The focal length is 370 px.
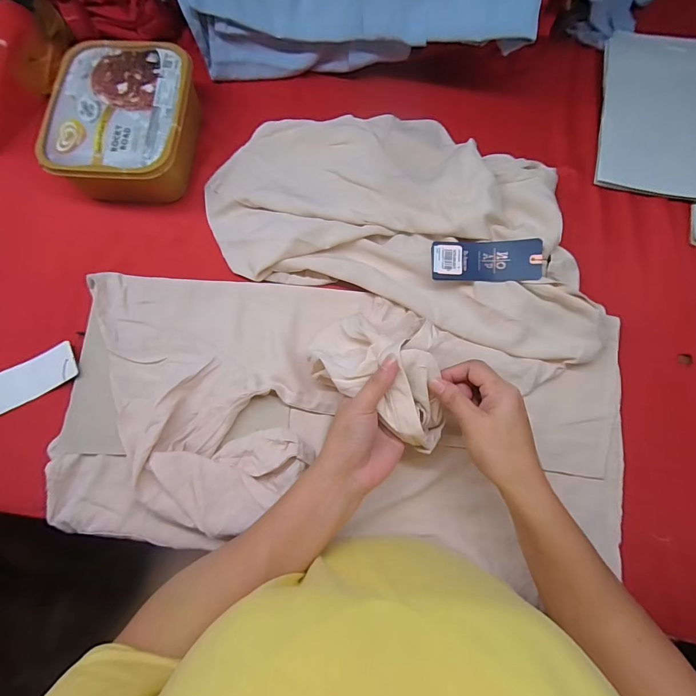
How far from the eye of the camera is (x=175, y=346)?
434mm

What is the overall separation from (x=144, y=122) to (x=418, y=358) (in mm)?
438

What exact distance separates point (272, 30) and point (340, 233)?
28.9 centimetres

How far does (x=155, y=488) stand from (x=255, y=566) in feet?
0.477

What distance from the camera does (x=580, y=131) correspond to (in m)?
0.513

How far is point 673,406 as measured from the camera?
42.2 cm

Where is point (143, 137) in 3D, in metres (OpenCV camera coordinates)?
(-0.248, -0.255, 0.447)

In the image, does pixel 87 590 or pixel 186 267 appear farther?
pixel 87 590

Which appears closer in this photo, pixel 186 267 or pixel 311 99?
pixel 186 267

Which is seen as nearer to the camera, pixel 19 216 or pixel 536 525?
pixel 536 525

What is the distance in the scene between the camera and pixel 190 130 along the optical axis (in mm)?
508

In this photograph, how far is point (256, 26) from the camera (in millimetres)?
480

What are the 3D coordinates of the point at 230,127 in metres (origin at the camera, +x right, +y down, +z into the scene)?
(-0.169, -0.317, 0.530)

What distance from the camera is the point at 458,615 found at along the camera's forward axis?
22.4 centimetres

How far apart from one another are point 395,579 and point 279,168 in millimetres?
487

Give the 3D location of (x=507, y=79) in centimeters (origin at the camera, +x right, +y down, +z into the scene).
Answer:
(22.9, -38.6, 53.2)

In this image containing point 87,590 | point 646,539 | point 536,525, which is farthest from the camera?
point 87,590

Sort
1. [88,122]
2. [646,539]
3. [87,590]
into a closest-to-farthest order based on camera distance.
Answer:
[646,539], [88,122], [87,590]

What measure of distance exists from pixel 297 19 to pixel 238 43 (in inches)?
3.57

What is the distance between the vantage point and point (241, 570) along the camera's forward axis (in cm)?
29.4

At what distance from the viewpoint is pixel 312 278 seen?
0.463m

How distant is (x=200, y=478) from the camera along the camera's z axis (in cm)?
37.0

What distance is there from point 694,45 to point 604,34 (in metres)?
0.122
